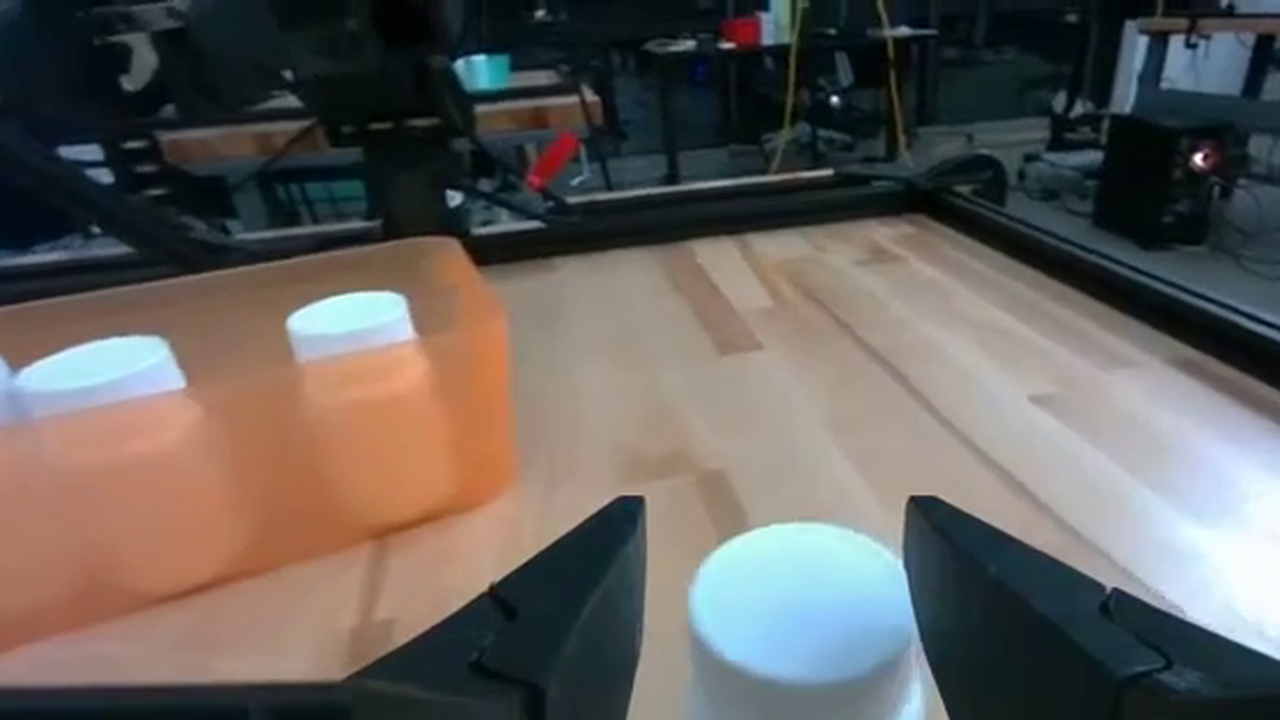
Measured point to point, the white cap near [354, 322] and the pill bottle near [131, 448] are 0.068m apart.
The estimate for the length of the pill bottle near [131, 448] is 0.078m.
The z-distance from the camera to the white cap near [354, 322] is 0.229m.
